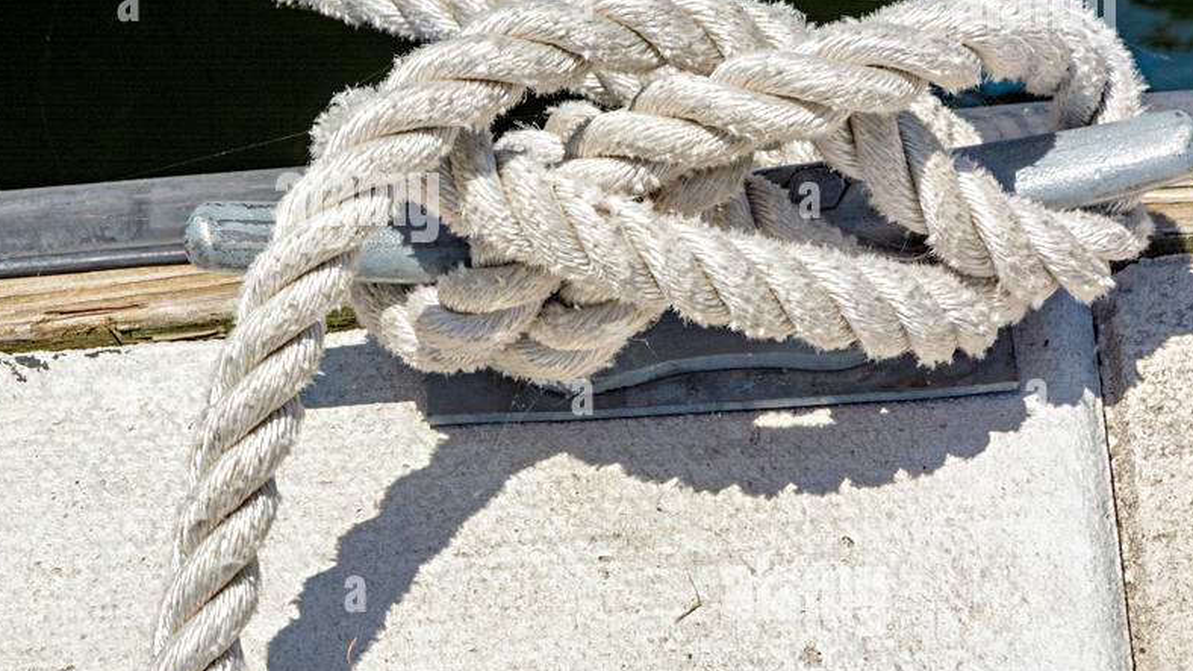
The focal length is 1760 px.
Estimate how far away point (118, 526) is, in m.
0.522
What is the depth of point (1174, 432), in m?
0.500
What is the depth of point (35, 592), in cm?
51.5
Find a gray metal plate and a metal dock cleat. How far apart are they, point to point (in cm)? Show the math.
Gray metal plate: at (716, 379), depth ≈ 51.7 cm
Metal dock cleat: at (730, 355), depth ≈ 51.3 cm
Gap in the image plane ≈ 0.8 cm
Depth gap = 51.7 - 51.3 = 0.4 cm
Total distance = sqrt(gap in the image plane^2 + depth gap^2) = sqrt(0.8^2 + 0.4^2) = 0.9 cm
